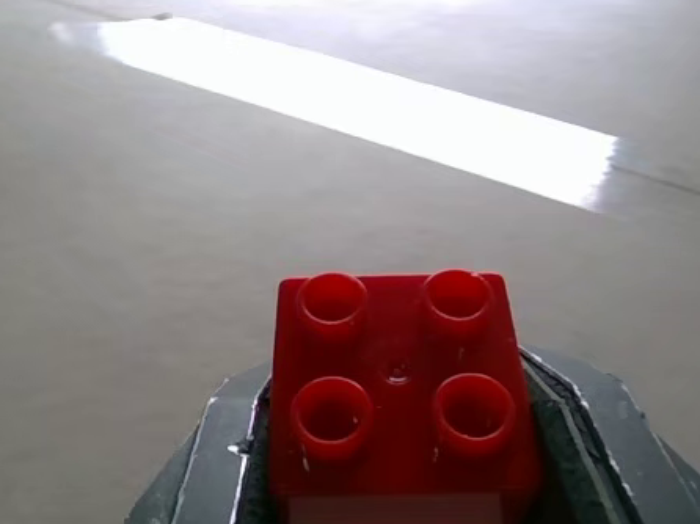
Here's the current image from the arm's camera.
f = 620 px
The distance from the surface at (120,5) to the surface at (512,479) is 39.1 centimeters.
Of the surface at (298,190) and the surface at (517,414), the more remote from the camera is the surface at (298,190).
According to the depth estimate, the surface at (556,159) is 24.9 centimeters from the camera.
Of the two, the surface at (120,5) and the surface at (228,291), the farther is the surface at (120,5).
